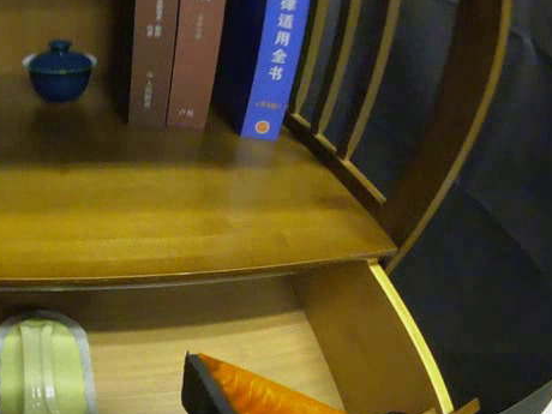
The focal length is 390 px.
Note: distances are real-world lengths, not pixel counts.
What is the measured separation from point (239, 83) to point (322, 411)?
325 millimetres

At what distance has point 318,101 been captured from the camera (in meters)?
0.37

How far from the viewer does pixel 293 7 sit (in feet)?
0.97

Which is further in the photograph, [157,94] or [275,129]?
[275,129]

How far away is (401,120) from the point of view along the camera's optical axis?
79.4 cm

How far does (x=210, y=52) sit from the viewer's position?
31.2 centimetres

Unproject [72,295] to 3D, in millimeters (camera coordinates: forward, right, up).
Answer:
(288, -164, -88)

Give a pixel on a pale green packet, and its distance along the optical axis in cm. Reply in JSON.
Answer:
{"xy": [42, 382], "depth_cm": 20.5}

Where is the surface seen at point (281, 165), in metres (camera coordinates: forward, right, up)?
(0.347, 0.006, 0.041)

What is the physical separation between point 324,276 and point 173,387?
0.532 feet

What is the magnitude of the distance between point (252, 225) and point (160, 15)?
199 mm

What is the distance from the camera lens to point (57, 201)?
0.736ft

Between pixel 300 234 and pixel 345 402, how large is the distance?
0.563 feet

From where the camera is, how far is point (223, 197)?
0.924ft

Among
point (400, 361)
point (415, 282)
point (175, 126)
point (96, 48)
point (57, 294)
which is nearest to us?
point (400, 361)

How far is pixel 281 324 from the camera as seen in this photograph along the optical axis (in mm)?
342

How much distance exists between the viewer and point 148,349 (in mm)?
276

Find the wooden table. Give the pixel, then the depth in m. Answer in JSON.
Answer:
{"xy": [126, 220], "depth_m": 0.230}
